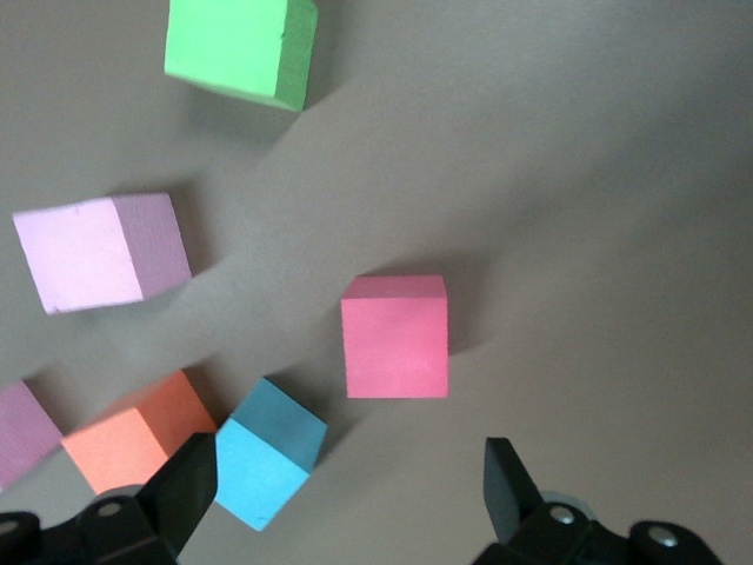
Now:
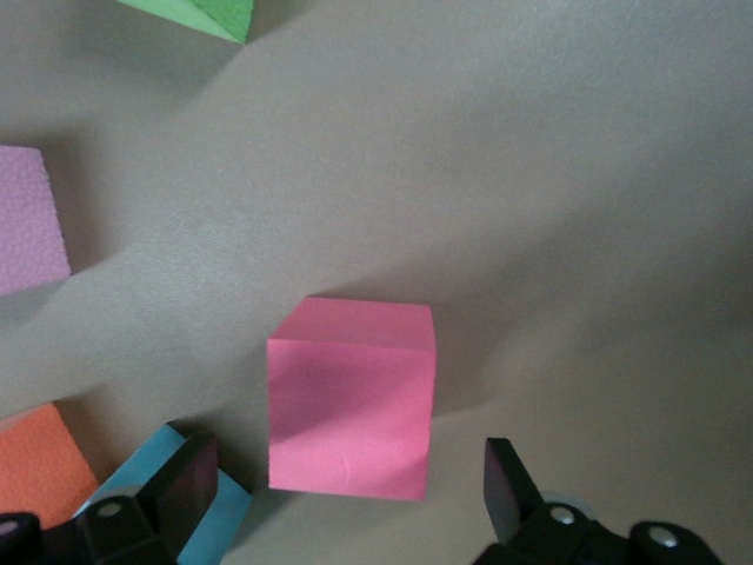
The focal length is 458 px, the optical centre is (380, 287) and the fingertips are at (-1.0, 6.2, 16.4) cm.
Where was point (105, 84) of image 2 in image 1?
[209, 147]
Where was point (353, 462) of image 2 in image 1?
[400, 374]
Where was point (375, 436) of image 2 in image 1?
[413, 356]
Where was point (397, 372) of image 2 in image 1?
[423, 314]
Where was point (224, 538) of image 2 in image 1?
[310, 460]
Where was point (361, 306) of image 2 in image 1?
[395, 279]
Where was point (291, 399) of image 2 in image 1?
[358, 337]
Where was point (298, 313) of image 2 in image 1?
[354, 286]
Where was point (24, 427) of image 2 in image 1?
[162, 388]
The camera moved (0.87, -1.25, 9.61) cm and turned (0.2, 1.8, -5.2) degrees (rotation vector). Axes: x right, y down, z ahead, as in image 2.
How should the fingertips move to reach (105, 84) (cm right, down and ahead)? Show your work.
Match in image 1: (209, 147)
Lens distortion: small
Without the rotation = (209, 147) rotated by (-0.2, -1.8, 5.2) degrees = (206, 131)
Disparity in x = 206 − 105 = 101 px
Pixels from centre = 206 − 380 = -174 px
Depth = (focal length × move right − pixels from centre × move ahead) ÷ disparity = (458 × 0.87 − (-174) × 9.61) ÷ 101 = (398.46 − (-1672.14)) ÷ 101 = 2070.6 ÷ 101 = 20.5 cm
Right of the camera ≈ -12.5 cm
Down from the camera ≈ -9.2 cm
Offset = (right, down, depth) − fingertips = (-12.5, -9.2, 20.5) − (-1.0, 6.2, 16.4) = (-11.5, -15.4, 4.1) cm
Would closing now pinch that exact spot? no
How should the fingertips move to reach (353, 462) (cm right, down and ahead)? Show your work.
Match in image 1: (400, 374)
Lens distortion: small
Without the rotation = (400, 374) rotated by (-0.2, -1.8, 5.2) degrees = (378, 376)
Disparity in y = 376 − 462 = -86 px
Pixels from centre = 376 − 287 = 89 px
Depth = (focal length × move down − pixels from centre × move ahead) ÷ disparity = (458 × (-1.25) − 89 × 9.61) ÷ (-86) = (-572.5 − 855.29) ÷ (-86) = -1427.79 ÷ (-86) = 16.6 cm
Right of the camera = (x − centre x) × depth ÷ focal length = (353 − 380) × 16.6 ÷ 458 = -1.0 cm
Down from the camera = (y − centre y) × depth ÷ focal length = (462 − 287) × 16.6 ÷ 458 = 6.3 cm
Offset = (right, down, depth) − fingertips = (-1.0, 6.3, 16.6) − (-1.0, 6.2, 16.4) = (0.0, 0.1, 0.2) cm
Would closing now pinch that exact spot? yes
